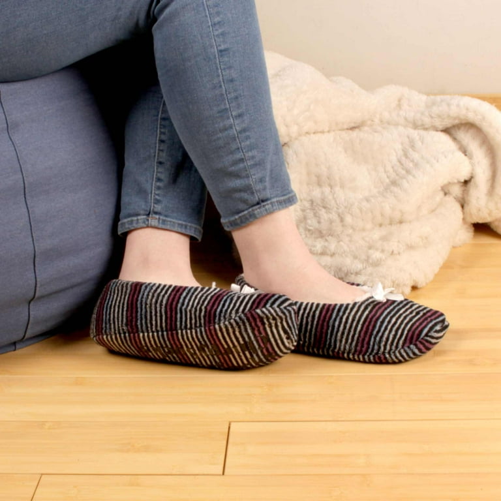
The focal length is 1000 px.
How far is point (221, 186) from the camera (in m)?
1.07
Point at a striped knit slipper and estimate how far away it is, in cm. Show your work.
Location: (366, 328)
Edges: (233, 289), (444, 332)
Size in the image = √((444 - 233)² + (332 - 289)²) = 215 px
True size ≈ 23.4 cm
Depth = focal length × true size / size in the image = 1000 × 23.4 / 215 = 108.8 cm
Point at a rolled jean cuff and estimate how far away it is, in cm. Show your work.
Location: (160, 225)
Edges: (119, 222), (201, 229)
Size in the image = √((201 - 119)² + (229 - 222)²) = 82 px
True size ≈ 9.5 cm
Depth = focal length × true size / size in the image = 1000 × 9.5 / 82 = 115.9 cm
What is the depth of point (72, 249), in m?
1.14
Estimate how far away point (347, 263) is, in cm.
126.1
